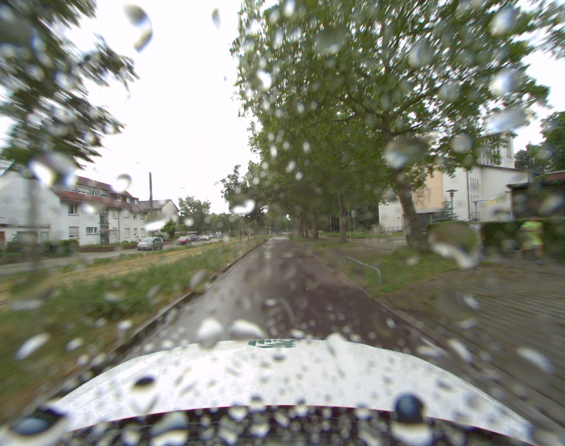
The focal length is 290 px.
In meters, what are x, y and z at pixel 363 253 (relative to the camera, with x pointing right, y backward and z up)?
(4.58, -16.95, -1.74)

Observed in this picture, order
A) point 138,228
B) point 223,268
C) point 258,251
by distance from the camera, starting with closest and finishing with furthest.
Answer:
1. point 223,268
2. point 258,251
3. point 138,228

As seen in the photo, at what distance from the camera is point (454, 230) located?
15830 millimetres

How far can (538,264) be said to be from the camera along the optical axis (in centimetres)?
931

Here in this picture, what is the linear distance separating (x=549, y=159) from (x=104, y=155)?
48.6 meters

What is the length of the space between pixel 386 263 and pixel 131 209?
46.5 metres

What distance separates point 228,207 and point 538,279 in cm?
2123

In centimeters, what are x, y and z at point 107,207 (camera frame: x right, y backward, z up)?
(-2579, -4104, 224)

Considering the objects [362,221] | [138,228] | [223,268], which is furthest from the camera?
[362,221]

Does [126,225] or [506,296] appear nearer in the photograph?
[506,296]

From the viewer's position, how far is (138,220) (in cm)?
4997

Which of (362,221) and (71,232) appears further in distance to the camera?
(362,221)

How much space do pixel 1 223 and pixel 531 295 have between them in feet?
149

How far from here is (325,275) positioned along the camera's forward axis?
981 centimetres

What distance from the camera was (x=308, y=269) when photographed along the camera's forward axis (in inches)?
447

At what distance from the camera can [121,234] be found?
1742 inches

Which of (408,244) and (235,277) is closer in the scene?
(235,277)

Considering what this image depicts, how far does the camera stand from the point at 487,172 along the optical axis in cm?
5622

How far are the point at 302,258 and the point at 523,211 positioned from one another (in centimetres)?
1029

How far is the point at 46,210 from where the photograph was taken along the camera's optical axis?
1245 inches

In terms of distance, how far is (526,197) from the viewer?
13478mm

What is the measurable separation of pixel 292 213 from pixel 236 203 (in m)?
38.2

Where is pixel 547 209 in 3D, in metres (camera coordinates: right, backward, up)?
(11.22, -12.98, 0.56)
